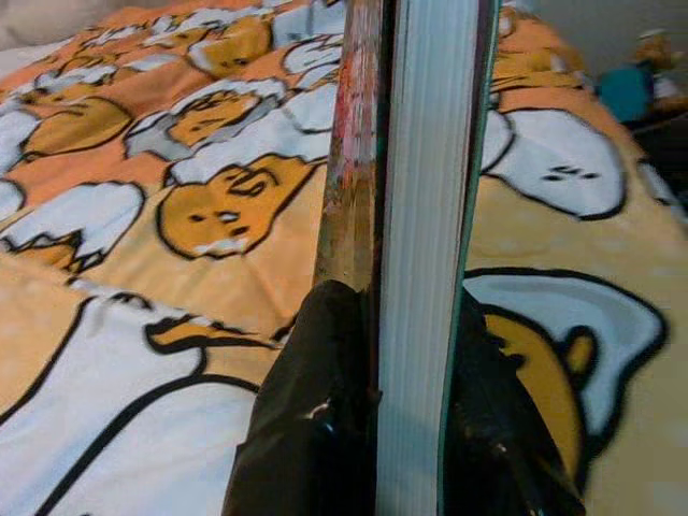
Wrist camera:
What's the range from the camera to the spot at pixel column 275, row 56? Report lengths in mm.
Around 648 millimetres.

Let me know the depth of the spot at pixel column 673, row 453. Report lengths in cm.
Estimated at 16.9 centimetres.

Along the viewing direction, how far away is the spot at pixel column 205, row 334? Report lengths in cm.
22.9 centimetres, roughly.

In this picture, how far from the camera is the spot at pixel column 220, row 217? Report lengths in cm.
I'd estimate 34.3 centimetres.

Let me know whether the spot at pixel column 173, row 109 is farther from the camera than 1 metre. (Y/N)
N.

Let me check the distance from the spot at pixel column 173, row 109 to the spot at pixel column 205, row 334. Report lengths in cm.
Best guess: 41.9 centimetres.

